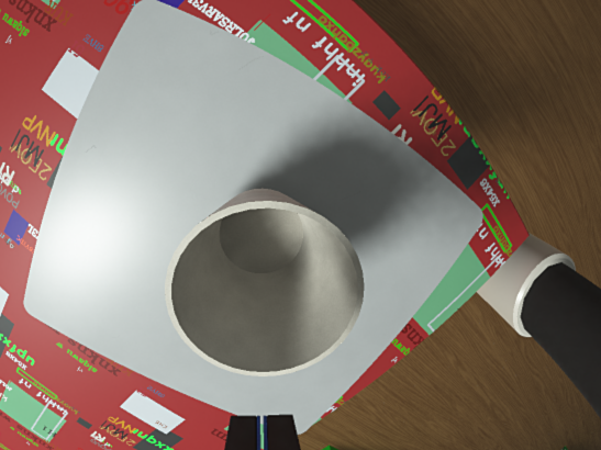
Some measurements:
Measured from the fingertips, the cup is 12.6 cm away.
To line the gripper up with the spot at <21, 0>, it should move 17.6 cm left and 21.2 cm up.
